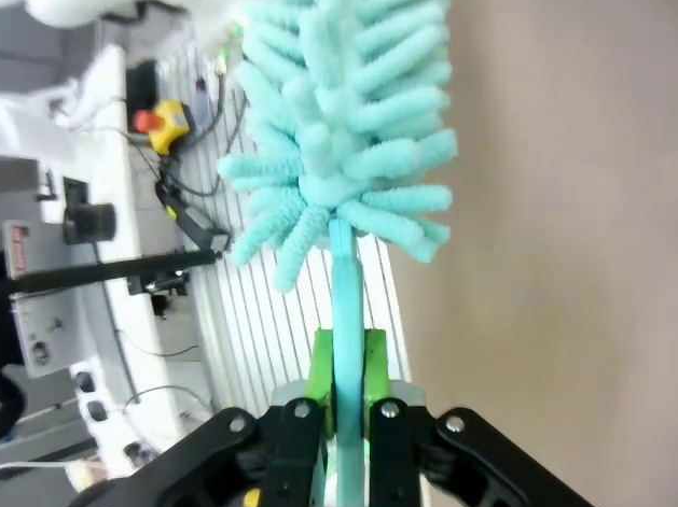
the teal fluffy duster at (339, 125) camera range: 103mm
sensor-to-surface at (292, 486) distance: 73mm
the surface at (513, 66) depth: 277mm
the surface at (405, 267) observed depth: 350mm
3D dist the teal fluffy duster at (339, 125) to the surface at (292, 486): 91mm
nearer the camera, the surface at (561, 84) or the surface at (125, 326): the surface at (561, 84)
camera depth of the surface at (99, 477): 791mm
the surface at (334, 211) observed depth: 113mm
